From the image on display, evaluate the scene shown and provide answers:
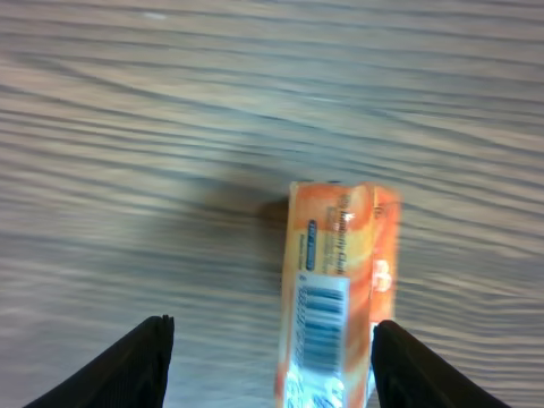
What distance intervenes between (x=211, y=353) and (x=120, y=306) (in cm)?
4.3

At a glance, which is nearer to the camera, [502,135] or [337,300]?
[337,300]

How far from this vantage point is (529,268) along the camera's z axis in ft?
0.532

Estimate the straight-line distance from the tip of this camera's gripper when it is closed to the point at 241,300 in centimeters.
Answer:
6.4

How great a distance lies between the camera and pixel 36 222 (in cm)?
15.2

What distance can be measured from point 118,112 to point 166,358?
10.3 centimetres

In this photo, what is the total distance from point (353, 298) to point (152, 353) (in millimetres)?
50

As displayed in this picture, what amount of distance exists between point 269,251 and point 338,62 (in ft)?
0.279

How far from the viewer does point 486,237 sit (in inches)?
6.33

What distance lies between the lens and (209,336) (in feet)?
0.515

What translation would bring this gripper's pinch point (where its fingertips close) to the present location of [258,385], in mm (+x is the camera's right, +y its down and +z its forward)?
(-6, 44, 64)

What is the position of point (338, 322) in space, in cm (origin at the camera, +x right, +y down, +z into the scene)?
(1.7, 3.1, 9.5)

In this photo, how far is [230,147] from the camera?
154mm

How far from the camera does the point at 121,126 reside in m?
0.152

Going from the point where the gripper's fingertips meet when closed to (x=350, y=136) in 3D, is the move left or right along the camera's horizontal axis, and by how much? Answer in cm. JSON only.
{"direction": "right", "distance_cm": 3.3}

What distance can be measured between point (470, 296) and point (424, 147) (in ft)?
0.226

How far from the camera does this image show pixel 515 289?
16.2 centimetres

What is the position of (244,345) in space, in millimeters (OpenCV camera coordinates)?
(-12, 61, 158)

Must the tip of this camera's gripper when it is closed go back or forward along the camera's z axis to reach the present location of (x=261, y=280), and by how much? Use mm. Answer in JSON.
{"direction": "forward", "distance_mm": 62}

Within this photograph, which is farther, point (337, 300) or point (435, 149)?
point (435, 149)

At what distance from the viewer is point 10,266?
0.152m

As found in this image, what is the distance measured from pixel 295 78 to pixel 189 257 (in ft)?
0.288

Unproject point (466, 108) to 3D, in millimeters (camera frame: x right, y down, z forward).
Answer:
(85, -42, 159)

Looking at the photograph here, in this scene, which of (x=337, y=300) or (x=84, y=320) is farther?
(x=84, y=320)

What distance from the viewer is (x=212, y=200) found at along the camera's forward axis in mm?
155
